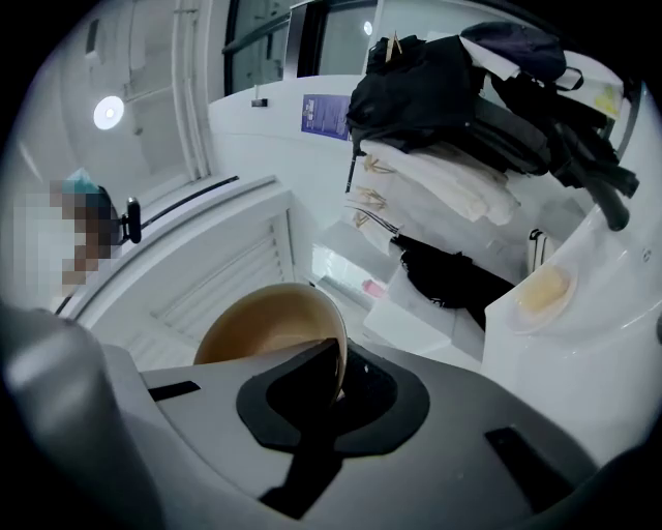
Input: camera to the spot at (309, 274) distance pls
I need it in metres. No need to be exact. Answer in JSON.
Output: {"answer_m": 2.4}
Input: Judging from the image, how far is the bowl at (272, 325) from the spot at (306, 201) (metres)? No need to be exact. Answer in JSON.
Output: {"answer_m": 1.5}
Input: Kindly provide the distance between the spot at (368, 300) and the spot at (245, 170). I need it in metres. No need to be exact. Answer in JSON.
Output: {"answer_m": 2.3}
Input: I'd like the distance from the camera to the spot at (306, 201). I need it in metres. No need to be exact. Answer in JSON.
Output: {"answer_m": 1.5}
Input: Along the viewing direction, how far away is the spot at (361, 324) (metres)? No need to be exact. Answer in JSON.
Output: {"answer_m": 1.4}
Input: Determine whether the bowl at (272, 325) is located at a distance greater than 0.08 metres from the camera. Answer in JSON.
Output: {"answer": true}
Input: If I drew a straight line from the spot at (361, 324) to the spot at (213, 152), how long would it be (metres)? No need to be exact. Answer in JSON.
Output: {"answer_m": 3.7}
